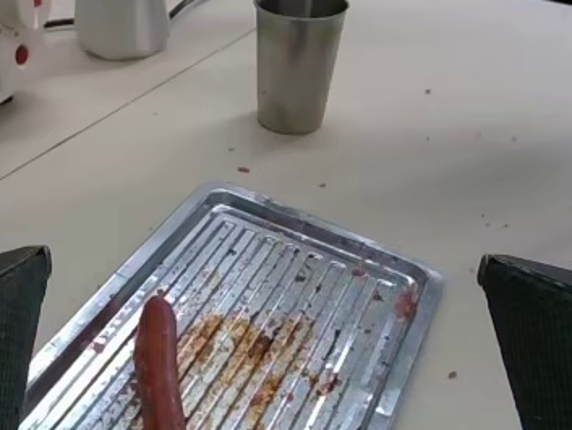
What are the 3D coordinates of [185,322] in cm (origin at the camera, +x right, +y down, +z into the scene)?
(-4.7, 5.0, 29.5)

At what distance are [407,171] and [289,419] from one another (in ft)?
0.714

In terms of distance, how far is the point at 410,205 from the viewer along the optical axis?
15.54 inches

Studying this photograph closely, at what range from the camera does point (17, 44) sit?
0.407m

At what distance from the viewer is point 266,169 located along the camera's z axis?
417 millimetres

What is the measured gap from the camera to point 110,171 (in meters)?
0.403

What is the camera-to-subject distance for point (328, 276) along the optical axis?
33.1 cm

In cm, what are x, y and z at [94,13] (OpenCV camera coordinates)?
(-15.6, -16.4, 51.3)

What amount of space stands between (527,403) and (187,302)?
22.9 centimetres

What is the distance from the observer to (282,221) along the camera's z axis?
35.8 cm

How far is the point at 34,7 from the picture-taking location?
0.389m

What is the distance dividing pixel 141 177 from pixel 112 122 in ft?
0.249

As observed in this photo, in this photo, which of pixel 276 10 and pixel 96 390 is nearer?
pixel 96 390

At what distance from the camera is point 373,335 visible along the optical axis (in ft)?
0.990

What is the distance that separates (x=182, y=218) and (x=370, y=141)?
163mm

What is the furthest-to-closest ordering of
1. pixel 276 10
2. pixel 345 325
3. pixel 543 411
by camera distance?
pixel 276 10 → pixel 345 325 → pixel 543 411

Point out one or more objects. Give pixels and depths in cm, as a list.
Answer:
- sausage (159, 395): 24.9 cm

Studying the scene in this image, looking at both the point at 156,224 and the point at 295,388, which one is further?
the point at 156,224
